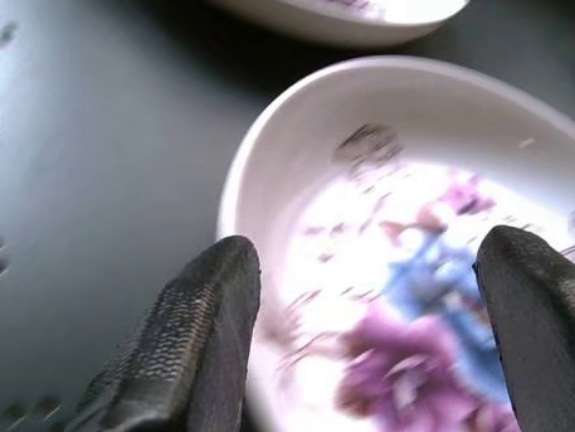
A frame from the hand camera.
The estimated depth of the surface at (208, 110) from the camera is 21.7 cm.
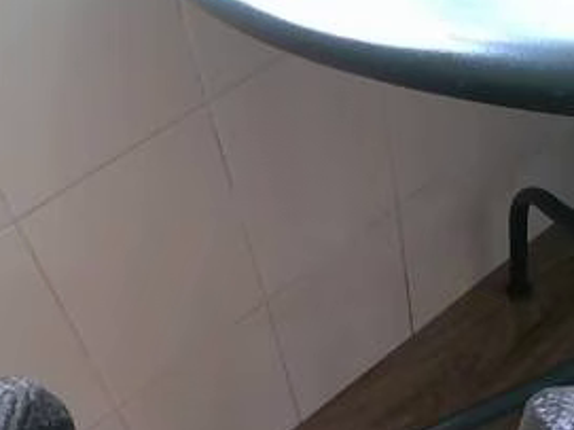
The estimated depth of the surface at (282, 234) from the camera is 89.7 cm.
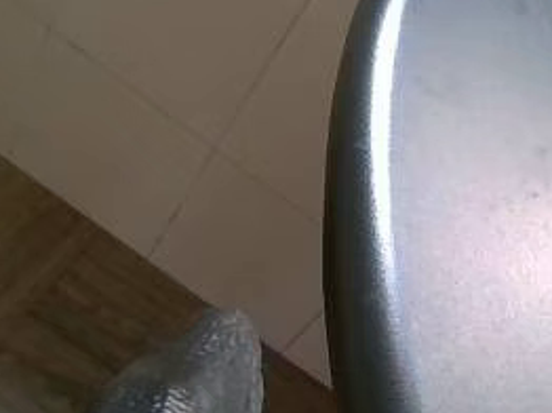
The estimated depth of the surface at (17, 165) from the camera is 105.3 cm.
